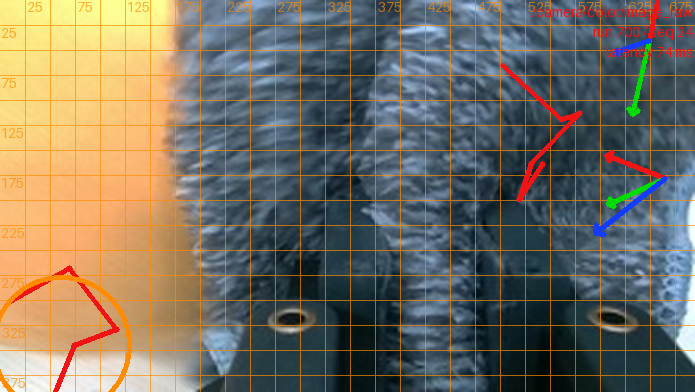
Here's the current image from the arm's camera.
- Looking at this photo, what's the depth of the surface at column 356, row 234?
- Roughly 84mm from the viewpoint.
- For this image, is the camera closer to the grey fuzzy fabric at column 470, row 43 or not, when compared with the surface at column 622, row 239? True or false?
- True
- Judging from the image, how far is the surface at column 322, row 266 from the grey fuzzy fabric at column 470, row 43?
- My estimate is 39mm.
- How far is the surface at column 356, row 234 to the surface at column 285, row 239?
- Straight line: 17mm.
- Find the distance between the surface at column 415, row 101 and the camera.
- Around 85mm.
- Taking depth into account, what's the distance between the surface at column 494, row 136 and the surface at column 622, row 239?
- The distance is about 38mm.
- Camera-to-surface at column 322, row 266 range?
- About 77mm.
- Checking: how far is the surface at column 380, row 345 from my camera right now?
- The depth is 78mm.
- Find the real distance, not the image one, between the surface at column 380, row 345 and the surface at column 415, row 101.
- Somewhere around 36mm.
